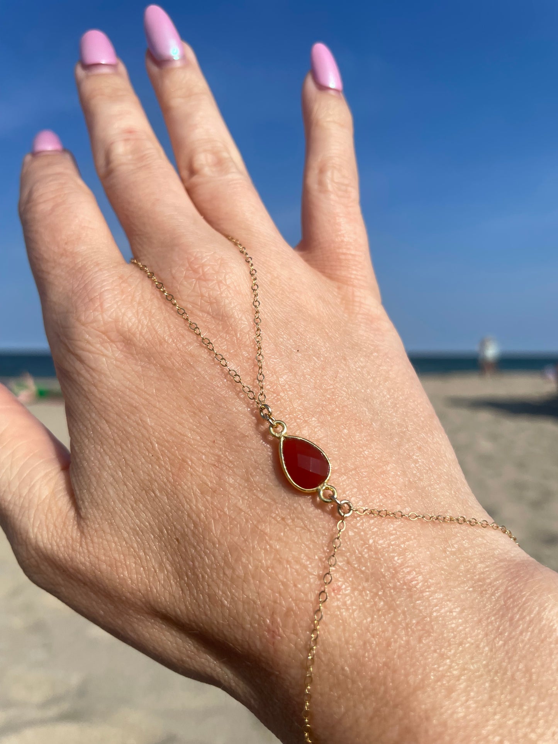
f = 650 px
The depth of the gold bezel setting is 14.8 cm.
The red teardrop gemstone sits 14.8 cm from the camera.
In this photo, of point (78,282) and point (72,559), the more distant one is point (78,282).
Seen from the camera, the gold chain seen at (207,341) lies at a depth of 16.8 cm.
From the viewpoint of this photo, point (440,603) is 13.4 cm away.
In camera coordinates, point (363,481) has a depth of 15.2 cm.
